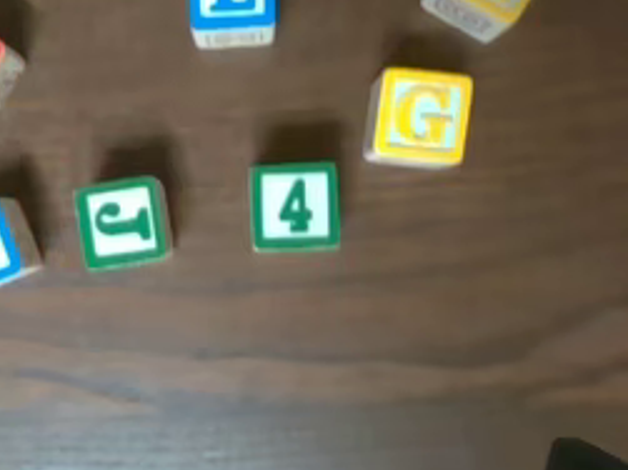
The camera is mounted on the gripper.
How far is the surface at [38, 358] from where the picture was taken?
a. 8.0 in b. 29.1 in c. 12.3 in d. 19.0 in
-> c
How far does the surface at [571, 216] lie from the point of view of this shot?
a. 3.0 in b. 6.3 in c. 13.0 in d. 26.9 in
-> c
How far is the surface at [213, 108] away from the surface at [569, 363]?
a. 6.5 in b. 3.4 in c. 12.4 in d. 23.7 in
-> a
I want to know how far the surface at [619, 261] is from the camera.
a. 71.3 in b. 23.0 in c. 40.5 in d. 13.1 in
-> d
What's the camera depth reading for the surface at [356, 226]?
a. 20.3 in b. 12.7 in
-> b
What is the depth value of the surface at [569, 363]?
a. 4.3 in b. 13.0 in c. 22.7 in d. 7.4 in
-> b
